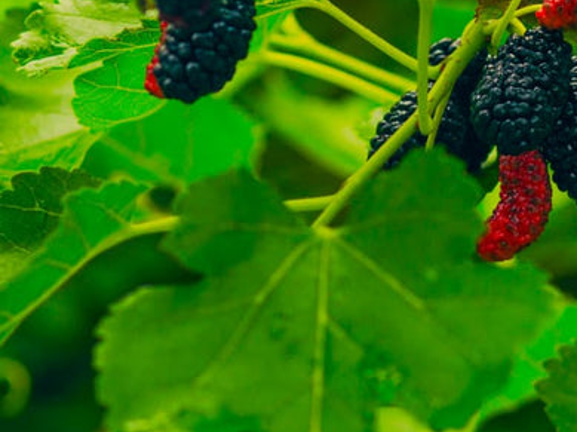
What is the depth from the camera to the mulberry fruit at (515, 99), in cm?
84.6
